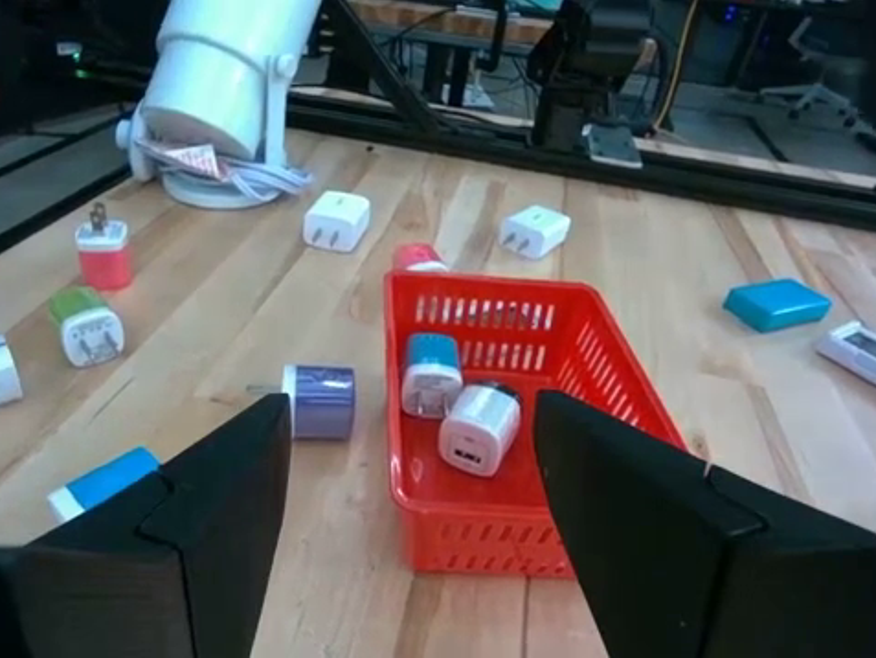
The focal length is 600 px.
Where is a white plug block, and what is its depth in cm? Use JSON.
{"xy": [338, 215], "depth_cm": 43.7}
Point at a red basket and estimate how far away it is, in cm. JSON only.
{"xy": [533, 329], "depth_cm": 32.8}
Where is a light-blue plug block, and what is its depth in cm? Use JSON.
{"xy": [774, 306], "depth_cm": 40.3}
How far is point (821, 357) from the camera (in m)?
0.39
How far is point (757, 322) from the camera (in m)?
0.40
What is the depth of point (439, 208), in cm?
52.4
